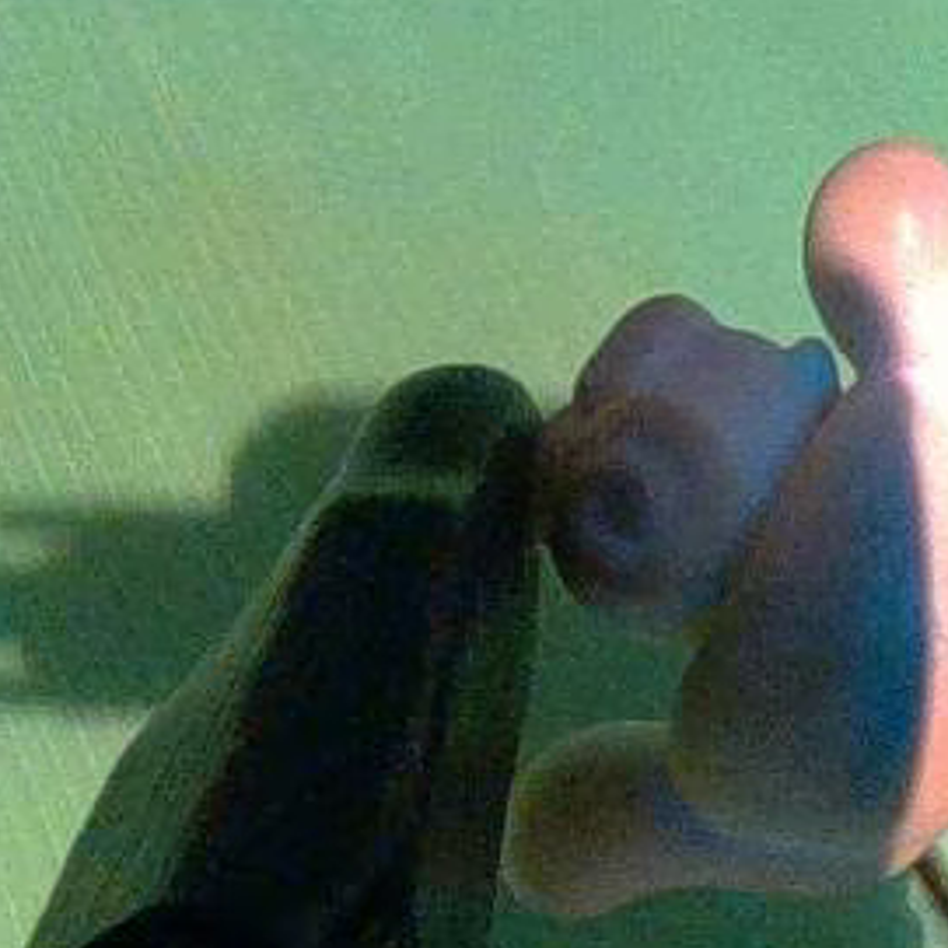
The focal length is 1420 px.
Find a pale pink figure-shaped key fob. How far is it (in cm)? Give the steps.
Pixel: (851, 554)
Edges: (769, 889), (832, 172)
Apparent span = √((832 − 769)² + (889 − 172)²) = 720 px
Real span ≈ 4.5 cm
Depth = focal length × real span ÷ apparent span = 1420 × 4.5 ÷ 720 = 8.9 cm
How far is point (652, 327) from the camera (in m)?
0.095
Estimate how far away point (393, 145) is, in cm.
17.7
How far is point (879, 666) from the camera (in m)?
0.082
